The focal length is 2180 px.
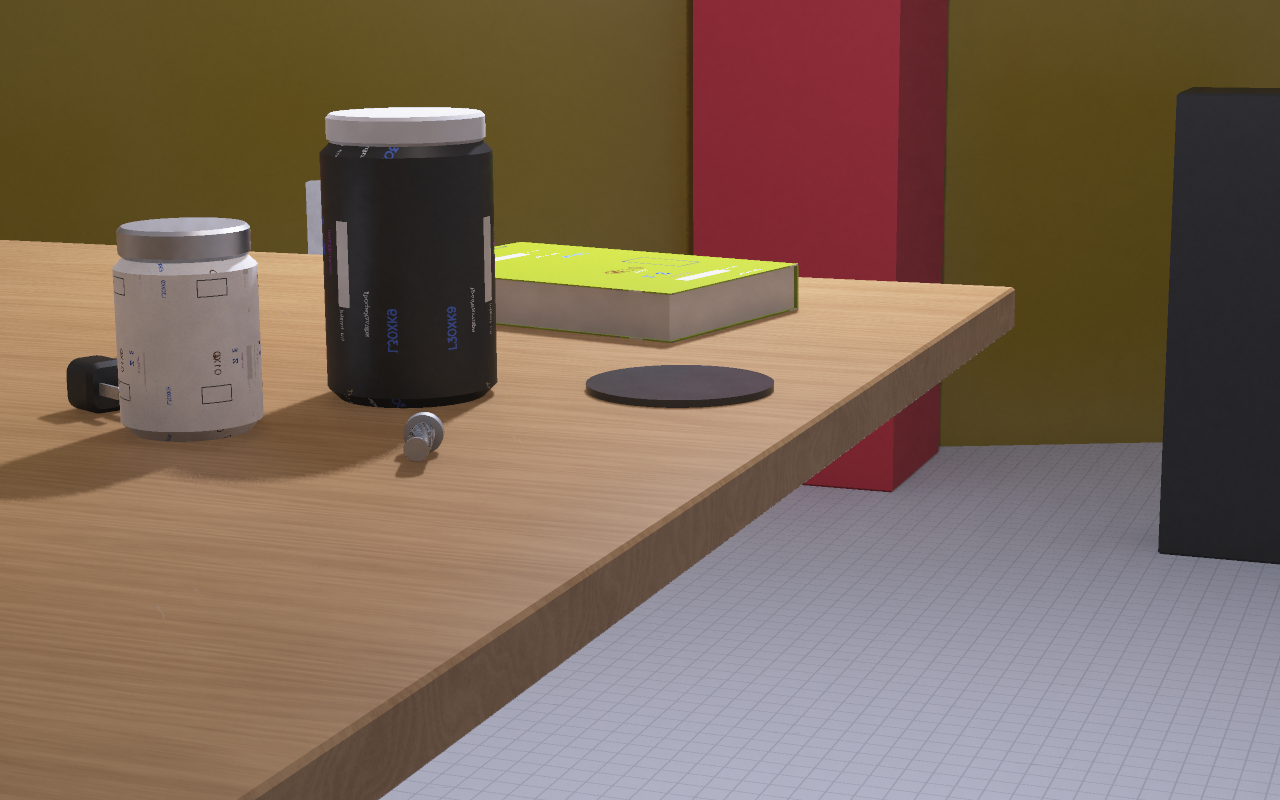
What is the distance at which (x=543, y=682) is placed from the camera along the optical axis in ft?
9.084

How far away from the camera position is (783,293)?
4.672ft

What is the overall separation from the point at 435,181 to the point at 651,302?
24.8 cm

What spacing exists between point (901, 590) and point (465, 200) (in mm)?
2137

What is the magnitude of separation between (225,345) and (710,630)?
78.28 inches

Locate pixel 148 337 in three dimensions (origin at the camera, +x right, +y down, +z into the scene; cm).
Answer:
(-23.3, -3.0, 103.6)

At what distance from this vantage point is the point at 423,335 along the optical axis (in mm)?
1113

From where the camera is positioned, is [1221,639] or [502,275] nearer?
[502,275]

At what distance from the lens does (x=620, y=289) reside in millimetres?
1326

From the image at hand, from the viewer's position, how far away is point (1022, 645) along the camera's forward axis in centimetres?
290.5

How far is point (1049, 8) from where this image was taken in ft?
12.962

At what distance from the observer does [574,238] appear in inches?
156.74

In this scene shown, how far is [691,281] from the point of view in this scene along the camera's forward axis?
1355 mm

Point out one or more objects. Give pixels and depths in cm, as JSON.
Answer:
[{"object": "coaster", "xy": [680, 386], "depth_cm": 115.7}, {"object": "book", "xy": [636, 291], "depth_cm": 132.0}]

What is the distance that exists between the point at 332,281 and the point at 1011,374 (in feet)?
10.084

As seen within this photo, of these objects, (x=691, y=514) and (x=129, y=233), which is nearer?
(x=691, y=514)

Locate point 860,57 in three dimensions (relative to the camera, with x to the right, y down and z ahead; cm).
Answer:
(36.6, -56.8, 362.2)

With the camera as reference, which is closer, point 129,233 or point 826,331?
point 129,233
